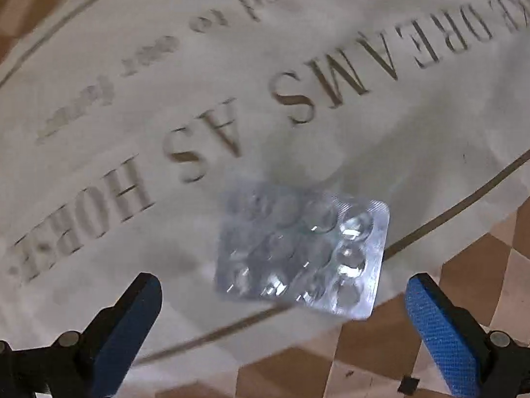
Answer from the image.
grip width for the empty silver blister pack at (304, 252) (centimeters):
7
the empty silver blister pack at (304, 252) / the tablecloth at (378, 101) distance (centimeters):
8
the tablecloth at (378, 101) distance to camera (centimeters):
13
